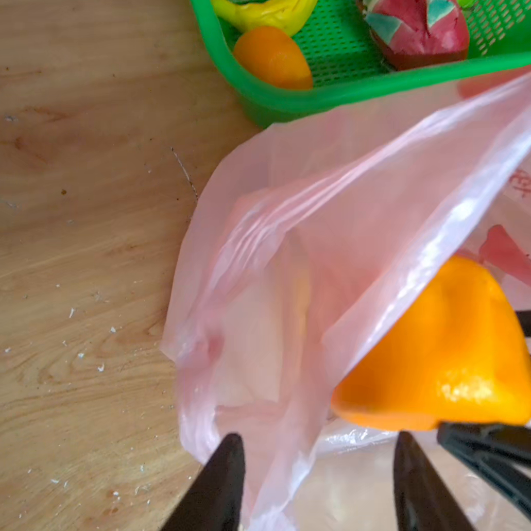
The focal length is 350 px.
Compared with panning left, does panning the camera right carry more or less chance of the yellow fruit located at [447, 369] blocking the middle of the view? more
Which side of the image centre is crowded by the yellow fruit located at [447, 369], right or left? right
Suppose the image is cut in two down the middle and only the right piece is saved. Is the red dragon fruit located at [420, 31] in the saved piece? yes
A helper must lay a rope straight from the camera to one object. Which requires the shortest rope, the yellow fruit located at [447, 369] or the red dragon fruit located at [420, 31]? the yellow fruit
